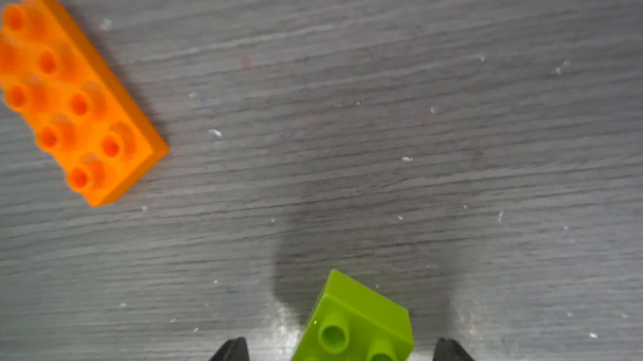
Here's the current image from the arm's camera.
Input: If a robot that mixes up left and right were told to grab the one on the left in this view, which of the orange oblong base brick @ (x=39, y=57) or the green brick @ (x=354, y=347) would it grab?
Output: the green brick
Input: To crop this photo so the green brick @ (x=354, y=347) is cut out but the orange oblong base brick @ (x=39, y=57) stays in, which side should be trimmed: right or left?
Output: right
